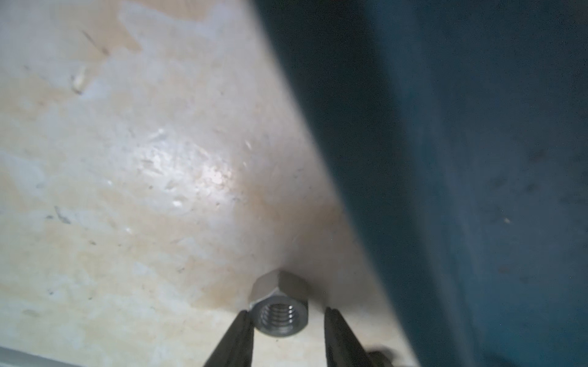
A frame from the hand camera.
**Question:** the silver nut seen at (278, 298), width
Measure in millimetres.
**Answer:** I'd put it at 23 mm.

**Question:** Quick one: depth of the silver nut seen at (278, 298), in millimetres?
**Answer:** Around 81 mm.

